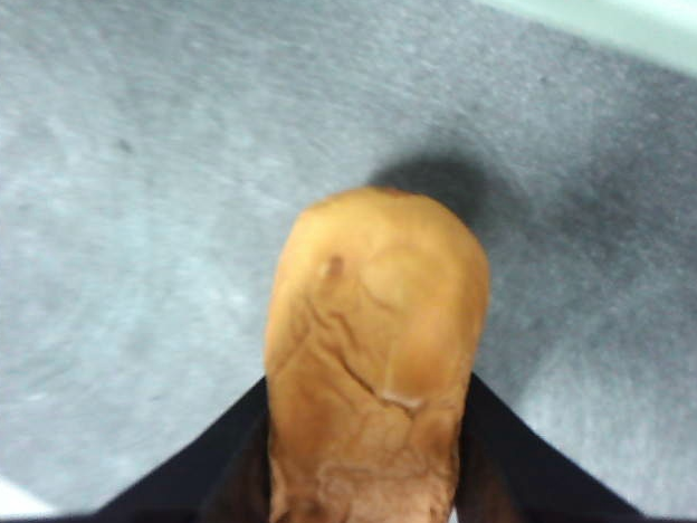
Prompt: In this photo, does the potato lie less than 130 mm from the point the shot was taken from? (yes/no)
Response: yes

Prompt: For the point at (199, 117) and the point at (49, 483), whose distance to the camera is larger?
Response: the point at (49, 483)

